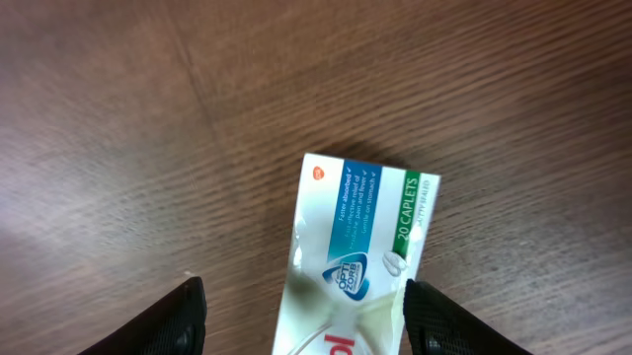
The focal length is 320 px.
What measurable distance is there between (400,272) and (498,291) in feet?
0.217

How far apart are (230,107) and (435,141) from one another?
0.301 ft

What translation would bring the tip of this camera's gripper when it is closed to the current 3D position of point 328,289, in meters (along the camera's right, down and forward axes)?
(0.006, 0.006, 0.021)

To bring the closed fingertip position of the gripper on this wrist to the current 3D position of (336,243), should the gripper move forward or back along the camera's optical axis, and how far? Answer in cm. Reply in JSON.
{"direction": "forward", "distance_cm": 2.0}

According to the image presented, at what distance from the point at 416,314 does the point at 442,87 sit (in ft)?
0.320

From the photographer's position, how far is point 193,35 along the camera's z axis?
13.9 cm

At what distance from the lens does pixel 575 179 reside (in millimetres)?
143

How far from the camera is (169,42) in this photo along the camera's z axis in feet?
0.456

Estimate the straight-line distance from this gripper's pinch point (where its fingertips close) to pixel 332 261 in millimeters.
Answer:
22

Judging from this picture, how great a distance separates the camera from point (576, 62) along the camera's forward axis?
13.9 centimetres

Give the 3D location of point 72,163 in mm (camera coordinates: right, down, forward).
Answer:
(-108, -6, 143)

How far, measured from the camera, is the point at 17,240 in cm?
14.5

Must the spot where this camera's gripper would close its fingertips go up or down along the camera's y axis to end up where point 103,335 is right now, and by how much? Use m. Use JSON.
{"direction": "down", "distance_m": 0.040}

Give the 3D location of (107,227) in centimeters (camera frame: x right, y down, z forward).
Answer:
(-9.4, 2.3, 14.5)

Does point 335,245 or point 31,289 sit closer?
point 335,245

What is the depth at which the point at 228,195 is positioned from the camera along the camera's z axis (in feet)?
0.472

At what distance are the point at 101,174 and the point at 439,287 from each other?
0.163 m

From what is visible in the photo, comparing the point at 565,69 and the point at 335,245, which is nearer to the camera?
the point at 335,245

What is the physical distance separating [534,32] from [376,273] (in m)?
0.124

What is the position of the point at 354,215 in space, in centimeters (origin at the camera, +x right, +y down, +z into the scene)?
(1.4, 1.4, 11.3)

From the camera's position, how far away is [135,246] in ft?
0.478

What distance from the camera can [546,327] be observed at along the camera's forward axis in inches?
5.85

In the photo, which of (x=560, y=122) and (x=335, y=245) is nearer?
(x=335, y=245)

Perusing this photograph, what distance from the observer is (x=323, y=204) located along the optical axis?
114 mm

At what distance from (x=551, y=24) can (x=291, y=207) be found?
5.45 inches
